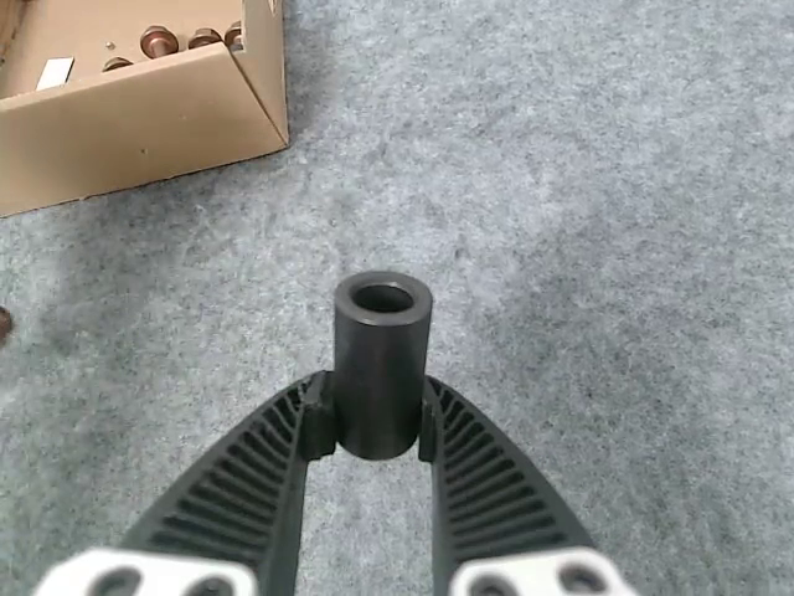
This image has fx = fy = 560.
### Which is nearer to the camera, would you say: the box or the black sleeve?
The black sleeve

